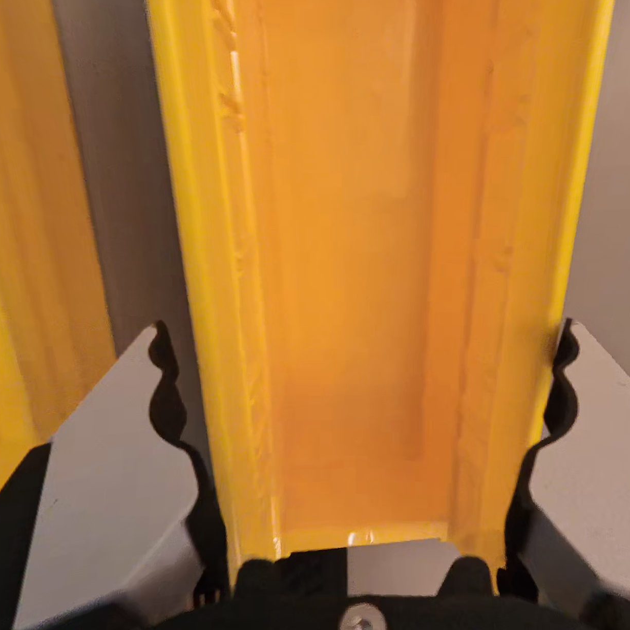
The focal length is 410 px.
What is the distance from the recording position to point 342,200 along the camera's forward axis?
0.685 ft

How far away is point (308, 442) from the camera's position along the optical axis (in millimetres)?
245

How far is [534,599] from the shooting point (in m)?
0.112

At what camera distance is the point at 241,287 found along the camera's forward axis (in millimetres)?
141

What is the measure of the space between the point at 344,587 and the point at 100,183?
33.2cm

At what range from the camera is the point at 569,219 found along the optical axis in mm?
112

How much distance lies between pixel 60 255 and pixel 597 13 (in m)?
0.228

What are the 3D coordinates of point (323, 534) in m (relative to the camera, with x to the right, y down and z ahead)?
(0.005, 0.111, 0.200)

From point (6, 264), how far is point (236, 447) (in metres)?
0.115

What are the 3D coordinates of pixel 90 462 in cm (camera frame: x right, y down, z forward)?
(-4.1, 2.8, 8.1)

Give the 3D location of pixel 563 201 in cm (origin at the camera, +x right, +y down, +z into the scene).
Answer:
(7.2, -3.2, 11.2)

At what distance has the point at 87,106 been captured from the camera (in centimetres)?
24.7

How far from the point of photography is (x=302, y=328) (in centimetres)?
22.7

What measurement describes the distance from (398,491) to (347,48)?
8.69 inches

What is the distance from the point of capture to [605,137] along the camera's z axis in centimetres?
24.3

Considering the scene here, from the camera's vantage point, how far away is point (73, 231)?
0.235 meters
